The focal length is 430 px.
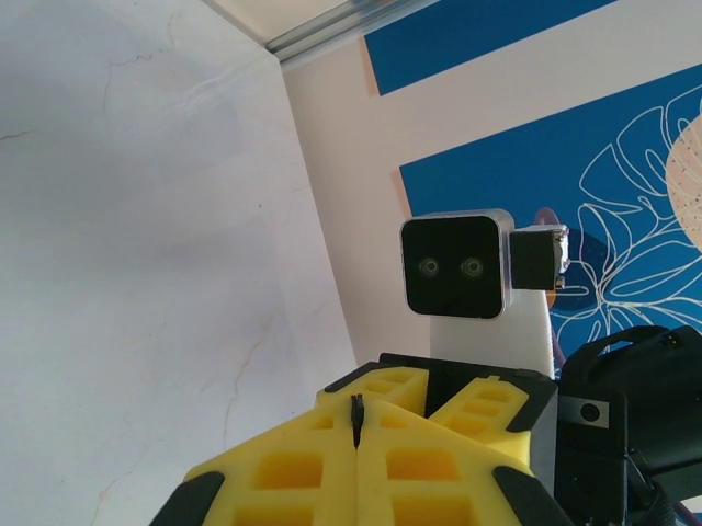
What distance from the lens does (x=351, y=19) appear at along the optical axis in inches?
25.34

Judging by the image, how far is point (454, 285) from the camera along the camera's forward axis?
0.572ft

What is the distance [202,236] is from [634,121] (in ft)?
1.778

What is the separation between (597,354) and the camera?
0.226 m

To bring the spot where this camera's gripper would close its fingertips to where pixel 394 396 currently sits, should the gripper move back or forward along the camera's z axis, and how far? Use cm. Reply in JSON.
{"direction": "forward", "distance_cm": 4.5}

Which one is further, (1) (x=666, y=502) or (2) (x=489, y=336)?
(1) (x=666, y=502)

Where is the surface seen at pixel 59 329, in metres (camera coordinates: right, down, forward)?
(-0.173, 0.040, 0.253)

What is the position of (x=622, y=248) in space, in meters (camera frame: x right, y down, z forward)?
(0.349, -0.018, 0.551)

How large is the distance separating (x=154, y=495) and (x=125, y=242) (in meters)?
0.174

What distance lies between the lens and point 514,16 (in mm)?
589

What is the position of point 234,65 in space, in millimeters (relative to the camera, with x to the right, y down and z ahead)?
(-144, -242, 526)

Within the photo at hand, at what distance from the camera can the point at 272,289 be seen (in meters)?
0.477

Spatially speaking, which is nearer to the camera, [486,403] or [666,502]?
[486,403]

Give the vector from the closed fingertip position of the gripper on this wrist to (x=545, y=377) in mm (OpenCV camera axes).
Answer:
(69, 7, 61)

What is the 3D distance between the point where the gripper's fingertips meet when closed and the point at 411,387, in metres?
0.059

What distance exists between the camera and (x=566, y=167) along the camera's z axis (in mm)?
573

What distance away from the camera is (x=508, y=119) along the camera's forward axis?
0.597 metres

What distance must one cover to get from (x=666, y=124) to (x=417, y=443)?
24.78 inches

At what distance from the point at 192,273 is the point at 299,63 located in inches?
18.43

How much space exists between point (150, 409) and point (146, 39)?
1.057 feet

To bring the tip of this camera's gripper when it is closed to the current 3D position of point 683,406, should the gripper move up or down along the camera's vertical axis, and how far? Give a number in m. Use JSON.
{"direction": "down", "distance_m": 0.029}

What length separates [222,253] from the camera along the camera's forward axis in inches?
16.19

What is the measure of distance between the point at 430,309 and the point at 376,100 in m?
0.549

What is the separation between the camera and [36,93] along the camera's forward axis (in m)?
0.277

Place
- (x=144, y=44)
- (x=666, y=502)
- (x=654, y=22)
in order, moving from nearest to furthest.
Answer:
(x=666, y=502), (x=144, y=44), (x=654, y=22)

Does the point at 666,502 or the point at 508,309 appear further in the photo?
the point at 666,502

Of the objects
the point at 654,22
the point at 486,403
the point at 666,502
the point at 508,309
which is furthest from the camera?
the point at 654,22
